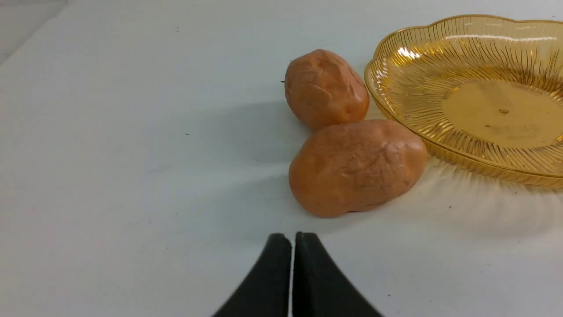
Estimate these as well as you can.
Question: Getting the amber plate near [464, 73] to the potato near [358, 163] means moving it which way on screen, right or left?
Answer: left

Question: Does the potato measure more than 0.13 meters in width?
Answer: nope

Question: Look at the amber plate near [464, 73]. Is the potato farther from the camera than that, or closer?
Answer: closer

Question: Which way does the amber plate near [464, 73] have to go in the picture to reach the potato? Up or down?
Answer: down

